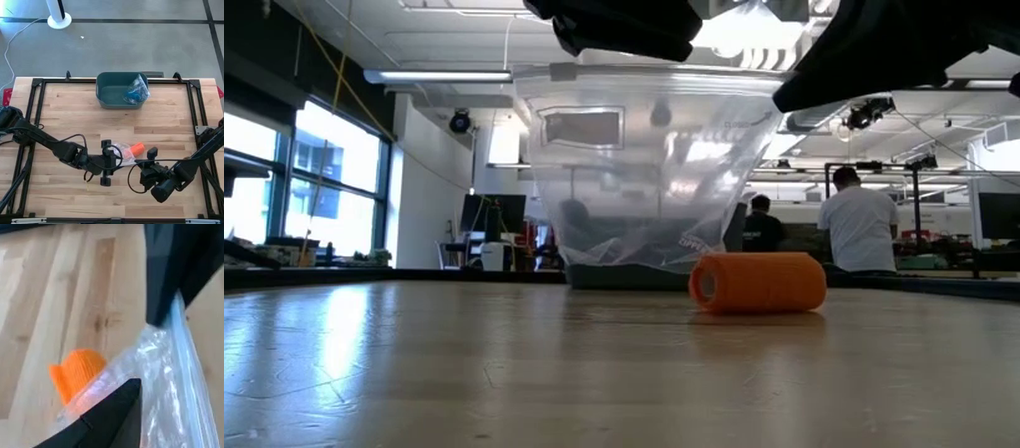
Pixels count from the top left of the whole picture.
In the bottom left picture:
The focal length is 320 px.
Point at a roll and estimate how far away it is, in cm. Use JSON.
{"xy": [76, 374], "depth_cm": 27.1}
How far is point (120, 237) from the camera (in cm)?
45.3
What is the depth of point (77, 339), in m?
0.352
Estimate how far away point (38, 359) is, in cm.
34.7
